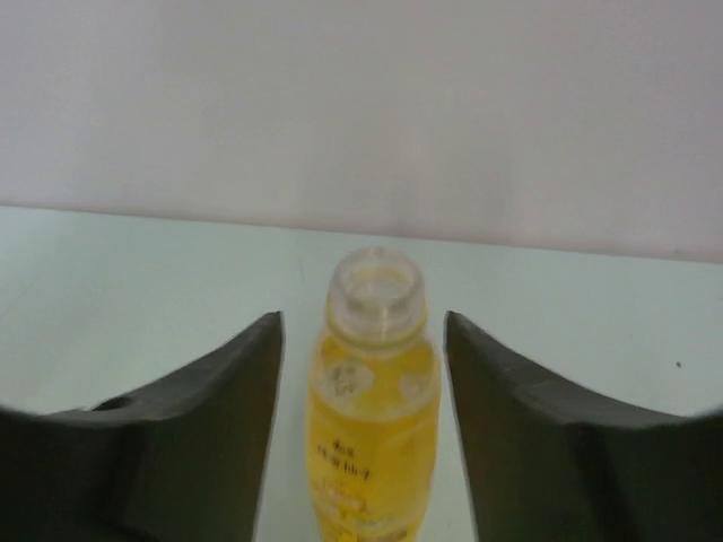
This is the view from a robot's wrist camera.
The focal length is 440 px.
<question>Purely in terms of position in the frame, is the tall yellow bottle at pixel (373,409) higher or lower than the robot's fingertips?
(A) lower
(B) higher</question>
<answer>A</answer>
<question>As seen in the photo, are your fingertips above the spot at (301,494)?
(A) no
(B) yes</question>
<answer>B</answer>
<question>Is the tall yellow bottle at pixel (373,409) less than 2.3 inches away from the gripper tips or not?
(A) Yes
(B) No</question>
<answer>A</answer>
